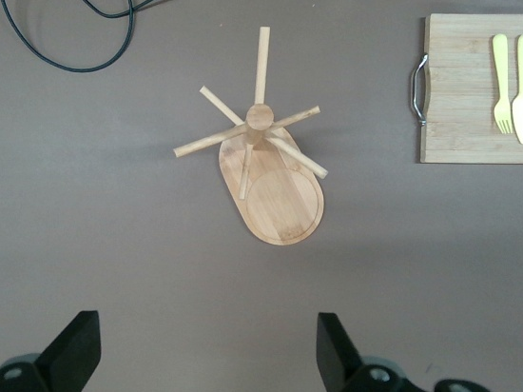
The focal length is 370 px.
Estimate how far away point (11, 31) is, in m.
0.61
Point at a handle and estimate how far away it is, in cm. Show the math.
Position in the image: (499, 40)
Endpoints: (499, 34), (501, 97)
Size in the image = √((501 - 499)² + (97 - 34)²) = 63 px
Actual size ≈ 9.9 cm
Distance from the camera = focal length · actual size / size in the image = 370 · 9.9 / 63 = 58.1 cm
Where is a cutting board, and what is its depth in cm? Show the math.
Position in the image: (461, 133)
Endpoints: (476, 14), (476, 163)
Size in the image = 163 - 14 = 149 px
Actual size ≈ 23.8 cm
Distance from the camera = focal length · actual size / size in the image = 370 · 23.8 / 149 = 59.1 cm
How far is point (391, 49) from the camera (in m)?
0.61
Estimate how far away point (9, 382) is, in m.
0.10
